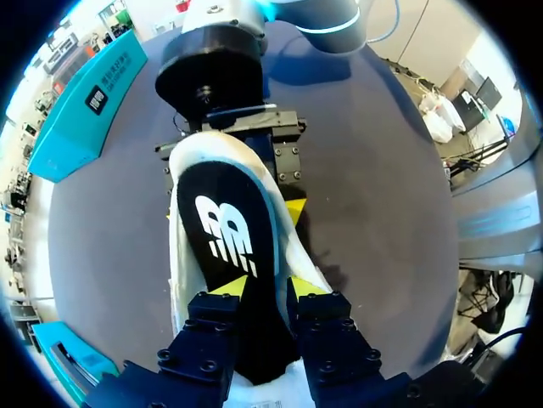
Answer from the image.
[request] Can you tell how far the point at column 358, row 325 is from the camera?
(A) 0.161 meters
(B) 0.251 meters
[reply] (A)
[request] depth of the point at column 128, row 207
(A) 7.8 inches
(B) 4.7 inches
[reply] (A)
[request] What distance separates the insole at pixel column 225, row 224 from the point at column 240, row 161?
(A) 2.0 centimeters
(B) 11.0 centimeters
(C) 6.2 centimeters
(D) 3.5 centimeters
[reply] (D)
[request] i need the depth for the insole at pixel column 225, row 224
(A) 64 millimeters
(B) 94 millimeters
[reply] (B)
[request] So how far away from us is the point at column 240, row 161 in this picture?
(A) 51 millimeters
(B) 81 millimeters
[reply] (B)
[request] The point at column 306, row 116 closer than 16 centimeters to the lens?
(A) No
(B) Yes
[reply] (A)
